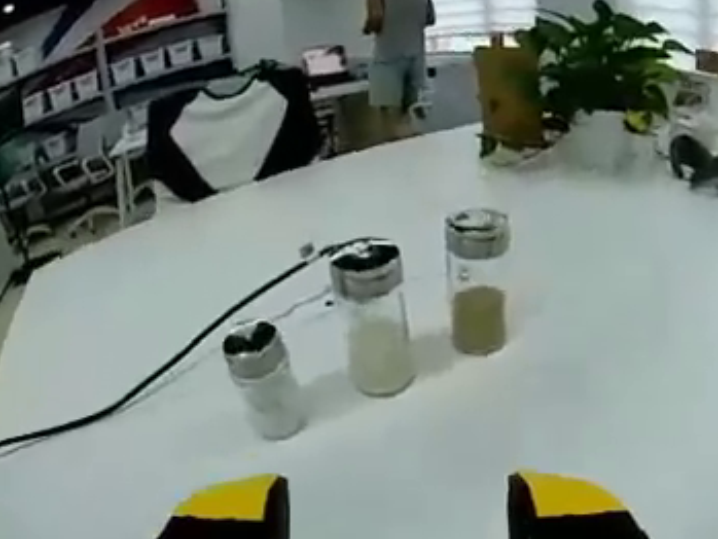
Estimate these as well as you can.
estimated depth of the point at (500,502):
243 mm.
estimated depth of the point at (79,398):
398 mm.
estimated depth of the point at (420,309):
456 mm.
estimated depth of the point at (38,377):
440 mm.
